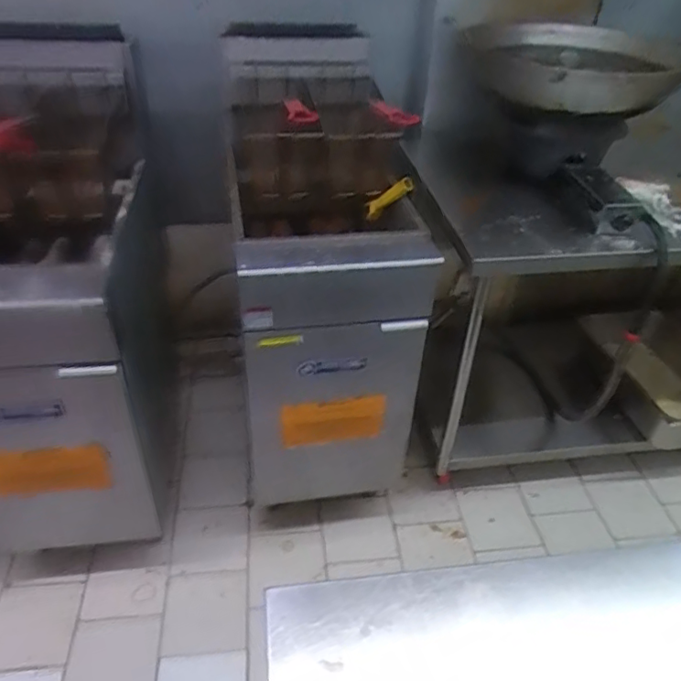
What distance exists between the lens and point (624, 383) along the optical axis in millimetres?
1793

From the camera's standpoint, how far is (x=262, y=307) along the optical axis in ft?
3.867

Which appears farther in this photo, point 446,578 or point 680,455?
point 680,455

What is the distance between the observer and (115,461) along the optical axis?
131.5 cm

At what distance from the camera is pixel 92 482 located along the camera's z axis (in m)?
1.342

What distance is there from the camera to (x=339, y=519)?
173.0cm

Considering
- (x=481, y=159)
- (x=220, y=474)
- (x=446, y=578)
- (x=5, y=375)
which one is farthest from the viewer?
(x=220, y=474)

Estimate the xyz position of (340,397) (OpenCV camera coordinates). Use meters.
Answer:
(0.001, 0.134, 1.369)

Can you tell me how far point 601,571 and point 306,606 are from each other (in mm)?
332

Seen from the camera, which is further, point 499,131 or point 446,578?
point 499,131

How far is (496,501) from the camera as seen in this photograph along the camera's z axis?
5.866 ft

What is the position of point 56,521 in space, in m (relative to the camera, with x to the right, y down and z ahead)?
(-0.683, 0.435, 1.406)

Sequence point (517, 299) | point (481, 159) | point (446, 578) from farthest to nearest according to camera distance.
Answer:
point (517, 299) → point (481, 159) → point (446, 578)

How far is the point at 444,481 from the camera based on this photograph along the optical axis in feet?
5.839

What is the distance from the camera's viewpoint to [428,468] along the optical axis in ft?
6.057

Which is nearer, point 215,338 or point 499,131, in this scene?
point 499,131

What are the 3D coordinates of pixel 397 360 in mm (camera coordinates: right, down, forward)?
(129, 45, 1323)

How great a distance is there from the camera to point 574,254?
1285 millimetres

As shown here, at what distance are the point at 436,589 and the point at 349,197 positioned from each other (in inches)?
39.95

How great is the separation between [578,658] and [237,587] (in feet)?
3.766

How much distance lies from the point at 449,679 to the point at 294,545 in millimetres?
1150

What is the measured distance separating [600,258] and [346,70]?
91.3 cm

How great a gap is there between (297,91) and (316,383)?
0.754 meters
